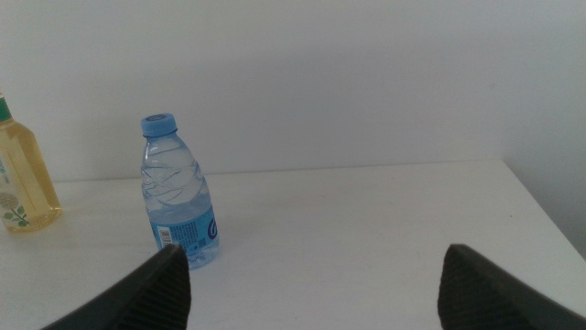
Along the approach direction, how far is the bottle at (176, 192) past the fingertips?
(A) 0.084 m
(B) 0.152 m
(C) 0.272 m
(C) 0.272 m
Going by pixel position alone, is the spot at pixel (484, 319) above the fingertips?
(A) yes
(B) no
(B) no
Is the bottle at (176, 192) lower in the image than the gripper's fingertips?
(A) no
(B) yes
(A) no
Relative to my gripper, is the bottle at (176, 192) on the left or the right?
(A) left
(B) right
(A) left
